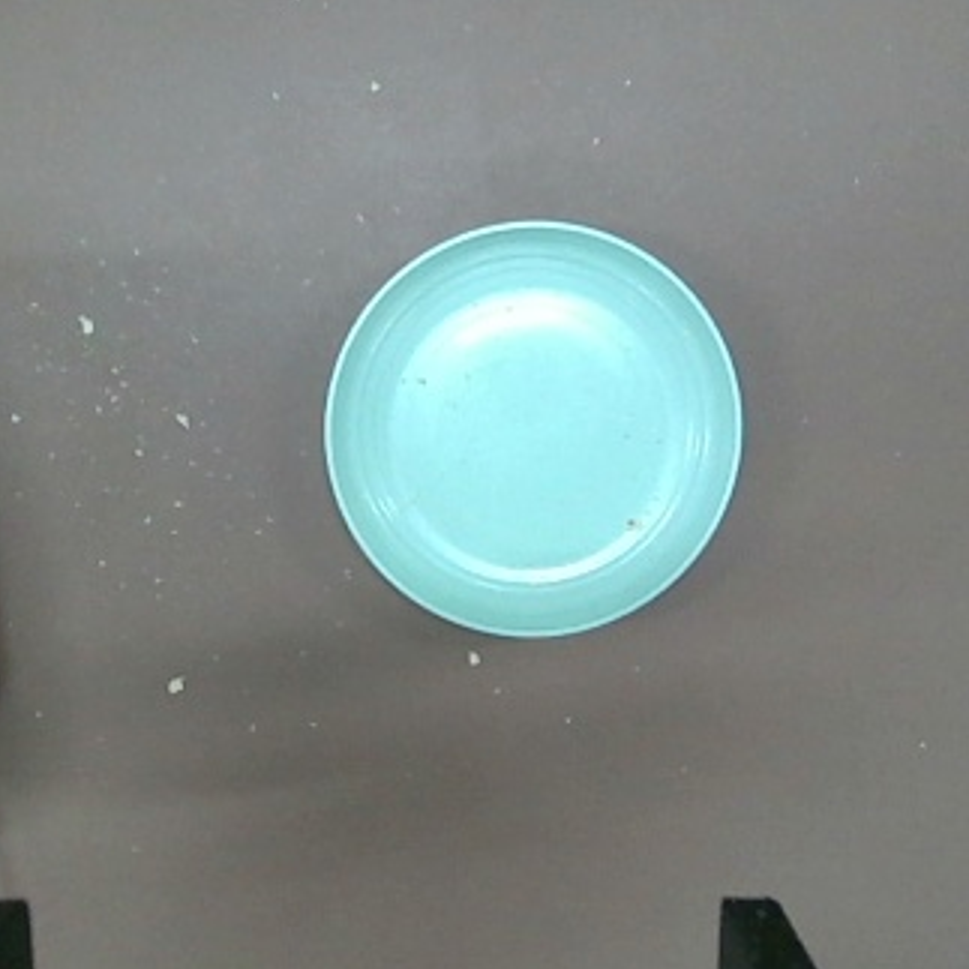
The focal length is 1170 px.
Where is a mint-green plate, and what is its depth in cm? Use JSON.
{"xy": [535, 412], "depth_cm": 57.2}
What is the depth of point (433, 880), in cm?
60.6
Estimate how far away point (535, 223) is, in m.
0.54
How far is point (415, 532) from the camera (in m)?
0.58
